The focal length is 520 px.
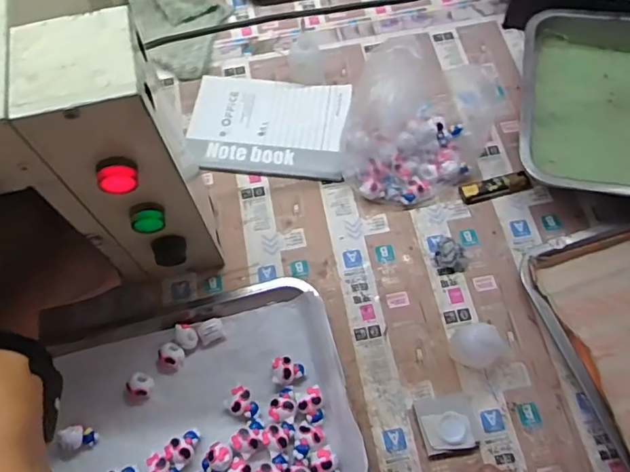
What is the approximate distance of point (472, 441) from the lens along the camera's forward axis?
0.474m

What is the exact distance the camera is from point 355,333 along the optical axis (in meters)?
0.532

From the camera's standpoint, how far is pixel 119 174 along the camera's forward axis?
1.216ft

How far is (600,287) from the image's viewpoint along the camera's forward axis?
0.534m

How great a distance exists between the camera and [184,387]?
51.1 centimetres

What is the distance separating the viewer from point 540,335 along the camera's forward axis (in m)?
0.522

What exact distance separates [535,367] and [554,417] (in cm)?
4.8

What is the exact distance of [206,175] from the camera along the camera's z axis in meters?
0.614

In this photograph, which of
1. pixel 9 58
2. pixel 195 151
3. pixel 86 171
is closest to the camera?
pixel 9 58

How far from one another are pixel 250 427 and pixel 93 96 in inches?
12.56

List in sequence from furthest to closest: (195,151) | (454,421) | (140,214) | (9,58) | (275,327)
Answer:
(195,151) → (275,327) → (454,421) → (140,214) → (9,58)

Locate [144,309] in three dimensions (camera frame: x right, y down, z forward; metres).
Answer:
(-0.185, 0.080, 0.565)

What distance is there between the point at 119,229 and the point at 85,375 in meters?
0.169

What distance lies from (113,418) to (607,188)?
541mm

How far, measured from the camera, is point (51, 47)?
337 millimetres

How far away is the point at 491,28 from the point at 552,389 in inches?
18.56

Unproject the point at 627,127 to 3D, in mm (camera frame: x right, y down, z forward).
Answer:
(365, -127, 606)

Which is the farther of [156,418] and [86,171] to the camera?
[156,418]

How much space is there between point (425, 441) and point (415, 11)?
555mm

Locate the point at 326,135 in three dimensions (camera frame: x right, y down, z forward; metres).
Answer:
(0.014, -0.122, 0.631)

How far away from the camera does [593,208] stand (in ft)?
1.898

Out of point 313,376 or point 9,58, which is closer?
point 9,58

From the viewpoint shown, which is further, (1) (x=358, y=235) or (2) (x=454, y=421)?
(1) (x=358, y=235)
